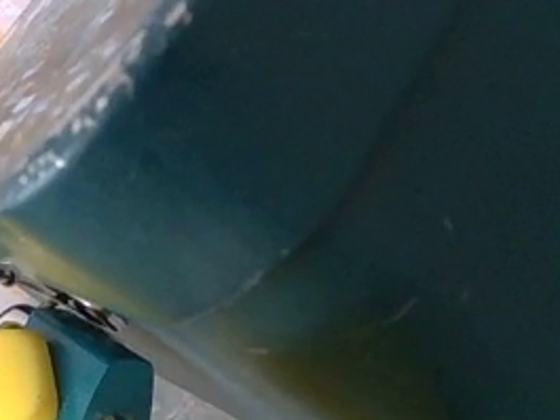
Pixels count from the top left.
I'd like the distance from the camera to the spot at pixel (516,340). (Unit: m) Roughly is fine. 0.07
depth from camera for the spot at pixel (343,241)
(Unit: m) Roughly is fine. 0.06
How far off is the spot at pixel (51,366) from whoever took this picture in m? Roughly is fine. 0.12
